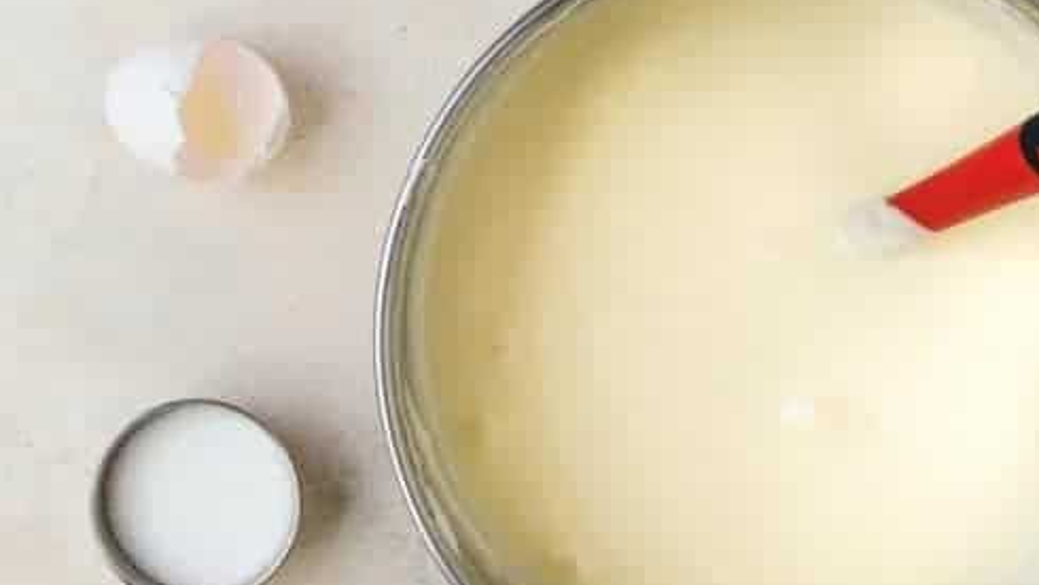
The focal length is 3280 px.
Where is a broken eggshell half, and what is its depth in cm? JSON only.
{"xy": [198, 109], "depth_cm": 94.0}
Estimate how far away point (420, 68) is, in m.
0.96
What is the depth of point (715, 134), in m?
0.88
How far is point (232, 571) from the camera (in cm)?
94.8
